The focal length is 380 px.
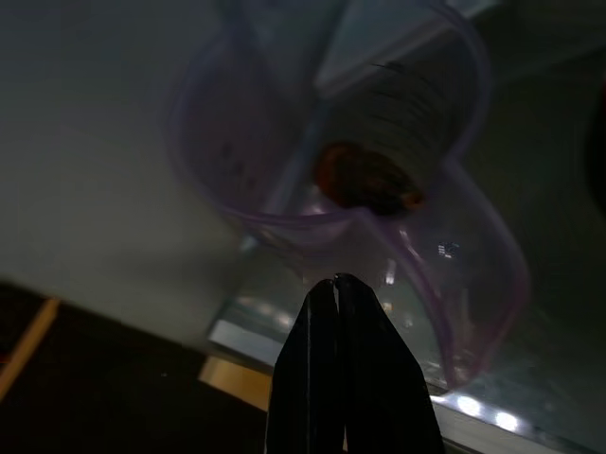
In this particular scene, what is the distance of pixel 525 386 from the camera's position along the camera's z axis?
15.9cm

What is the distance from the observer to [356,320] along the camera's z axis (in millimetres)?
79

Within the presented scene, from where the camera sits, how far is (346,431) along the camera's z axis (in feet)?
0.21

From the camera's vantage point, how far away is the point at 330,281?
9.9 centimetres

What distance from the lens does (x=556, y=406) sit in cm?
15.6

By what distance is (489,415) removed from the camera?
16.2cm

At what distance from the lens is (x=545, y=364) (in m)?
0.16

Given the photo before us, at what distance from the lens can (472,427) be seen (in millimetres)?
163
